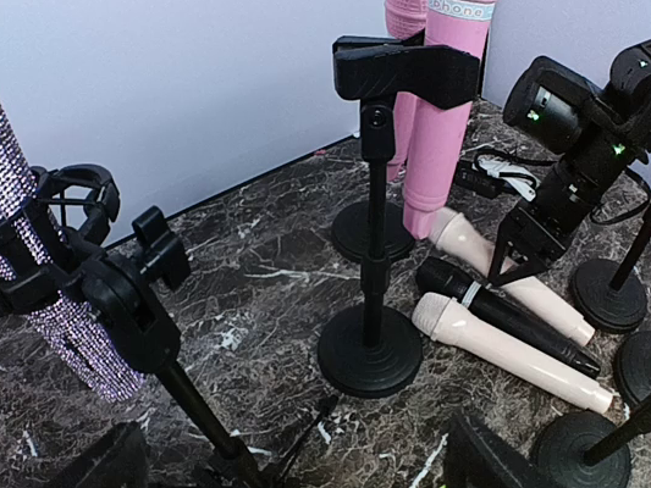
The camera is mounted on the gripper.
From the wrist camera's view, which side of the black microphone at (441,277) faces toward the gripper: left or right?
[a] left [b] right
[a]
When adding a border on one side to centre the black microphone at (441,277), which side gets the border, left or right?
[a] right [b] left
[a]
